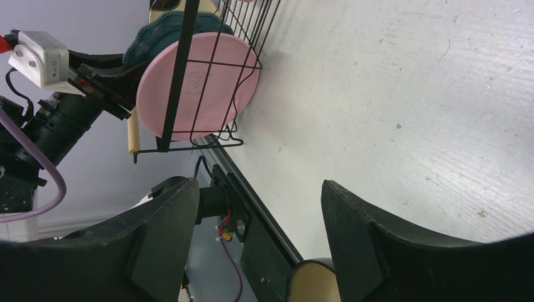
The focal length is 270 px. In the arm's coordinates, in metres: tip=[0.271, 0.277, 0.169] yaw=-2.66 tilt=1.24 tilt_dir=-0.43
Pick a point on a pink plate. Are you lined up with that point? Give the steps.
Pink plate: pixel (232, 48)
Where the gripper would land if lowered straight down: (426, 170)
Error right in the picture ≈ -0.221 m
Error up in the picture ≈ 0.153 m
Picture right, in the arm's axes = (cos(yaw), sin(yaw)) = (cos(-2.66), sin(-2.66)) = (-0.886, -0.463)
Picture up, in the arm's axes = (-sin(yaw), cos(yaw)) = (0.463, -0.886)
Move = error right × picture right + error up × picture up = -0.221 × (-0.886, -0.463) + 0.153 × (0.463, -0.886) = (0.267, -0.033) m
New position = tip + move = (0.271, 0.277) + (0.267, -0.033) = (0.538, 0.244) m
Distance to move = √(0.267² + (-0.033)²) = 0.269 m
Lined up (within 0.02 m)? 0.269 ≥ 0.02, so no
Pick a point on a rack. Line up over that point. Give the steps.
Rack: pixel (249, 17)
Where the gripper would land if lowered straight down: (426, 170)
Error right in the picture ≈ -0.308 m
Error up in the picture ≈ 0.247 m
Picture right, in the arm's axes = (cos(yaw), sin(yaw)) = (cos(-2.66), sin(-2.66)) = (-0.886, -0.463)
Picture up, in the arm's axes = (-sin(yaw), cos(yaw)) = (0.463, -0.886)
Move = error right × picture right + error up × picture up = -0.308 × (-0.886, -0.463) + 0.247 × (0.463, -0.886) = (0.387, -0.076) m
New position = tip + move = (0.271, 0.277) + (0.387, -0.076) = (0.658, 0.201) m
Distance to move = √(0.387² + (-0.076)²) = 0.394 m
Already lined up (within 0.02 m)? 0.394 ≥ 0.02, so no
